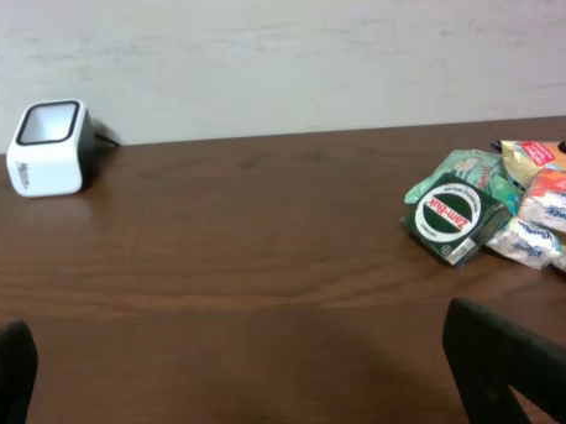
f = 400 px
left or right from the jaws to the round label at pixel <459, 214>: right
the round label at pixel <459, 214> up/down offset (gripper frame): down by 3 inches
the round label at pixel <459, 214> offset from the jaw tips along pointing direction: 9 inches
